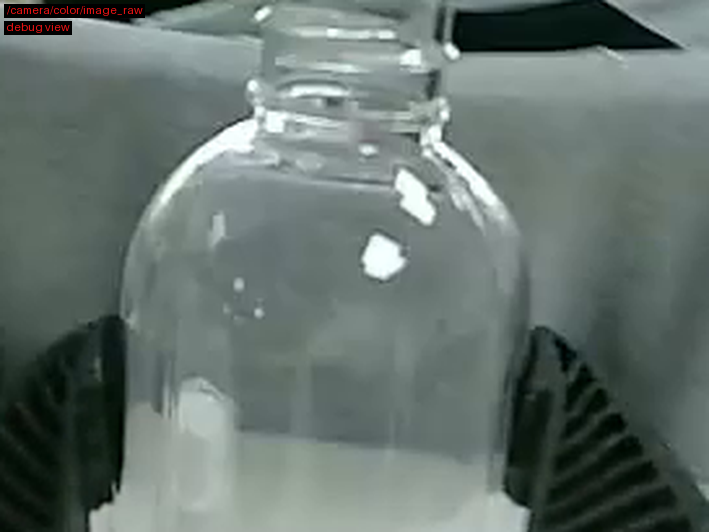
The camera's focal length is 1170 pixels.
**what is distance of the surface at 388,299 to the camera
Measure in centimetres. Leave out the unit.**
12.5

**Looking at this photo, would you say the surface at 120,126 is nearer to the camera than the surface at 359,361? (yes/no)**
no

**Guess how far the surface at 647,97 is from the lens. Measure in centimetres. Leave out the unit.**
46.0

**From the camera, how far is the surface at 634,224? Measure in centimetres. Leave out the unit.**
47.1

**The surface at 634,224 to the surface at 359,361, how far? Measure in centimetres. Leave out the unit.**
36.3

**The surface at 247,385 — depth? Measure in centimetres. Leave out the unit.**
12.9

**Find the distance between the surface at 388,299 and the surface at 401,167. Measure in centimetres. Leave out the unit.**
1.5

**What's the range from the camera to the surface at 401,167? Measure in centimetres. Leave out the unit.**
12.7

